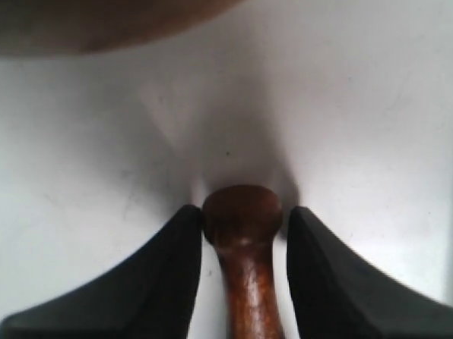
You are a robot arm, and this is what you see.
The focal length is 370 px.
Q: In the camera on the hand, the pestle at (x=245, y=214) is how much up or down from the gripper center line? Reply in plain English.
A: Go 15 millimetres up.
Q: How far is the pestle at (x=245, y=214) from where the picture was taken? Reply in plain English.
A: It's roughly 110 millimetres from the lens.
